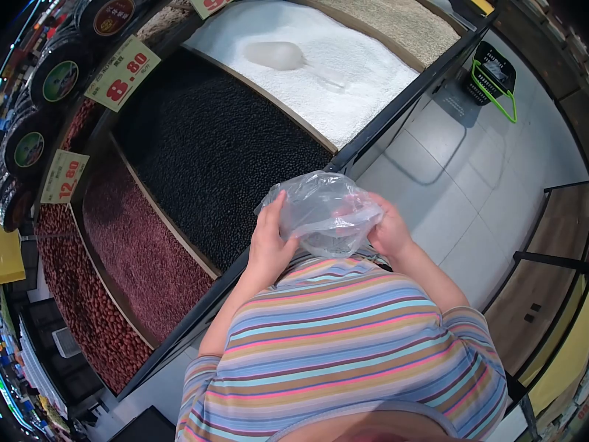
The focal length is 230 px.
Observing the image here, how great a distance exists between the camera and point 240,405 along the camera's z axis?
158 millimetres

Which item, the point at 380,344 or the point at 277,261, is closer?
the point at 380,344

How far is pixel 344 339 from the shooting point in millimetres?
203

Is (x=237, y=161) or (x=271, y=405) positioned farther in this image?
(x=237, y=161)

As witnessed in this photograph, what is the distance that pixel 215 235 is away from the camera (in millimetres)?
553

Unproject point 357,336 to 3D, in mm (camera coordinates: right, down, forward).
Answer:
(64, 116, 202)

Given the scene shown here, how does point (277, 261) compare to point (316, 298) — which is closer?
point (316, 298)

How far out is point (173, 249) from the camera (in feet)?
1.846

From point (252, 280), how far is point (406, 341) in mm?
247

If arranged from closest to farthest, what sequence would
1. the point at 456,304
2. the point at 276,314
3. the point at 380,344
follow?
the point at 380,344
the point at 276,314
the point at 456,304

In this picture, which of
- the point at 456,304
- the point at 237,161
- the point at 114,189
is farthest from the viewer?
the point at 114,189

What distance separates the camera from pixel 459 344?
174 millimetres

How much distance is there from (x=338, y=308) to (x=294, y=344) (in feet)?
0.209

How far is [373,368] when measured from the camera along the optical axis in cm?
16.6

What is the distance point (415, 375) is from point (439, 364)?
33 mm

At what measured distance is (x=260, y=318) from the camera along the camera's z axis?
24.8cm

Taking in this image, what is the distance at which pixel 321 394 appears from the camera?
15.2 cm

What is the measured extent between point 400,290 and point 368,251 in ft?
0.653

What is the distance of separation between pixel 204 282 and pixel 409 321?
560 mm

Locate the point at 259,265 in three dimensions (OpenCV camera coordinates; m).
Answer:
(-0.055, 0.070, 0.351)

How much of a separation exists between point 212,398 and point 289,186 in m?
0.336

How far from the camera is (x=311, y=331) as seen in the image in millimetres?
219

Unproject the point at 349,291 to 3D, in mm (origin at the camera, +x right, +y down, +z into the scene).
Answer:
(66, 83, 254)
